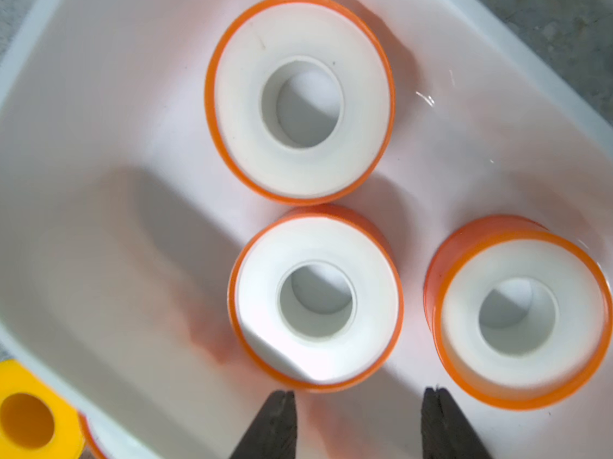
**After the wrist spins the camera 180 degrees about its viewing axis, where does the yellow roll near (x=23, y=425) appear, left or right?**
right

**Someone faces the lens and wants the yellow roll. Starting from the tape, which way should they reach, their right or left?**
right

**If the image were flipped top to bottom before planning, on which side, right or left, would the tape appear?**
right

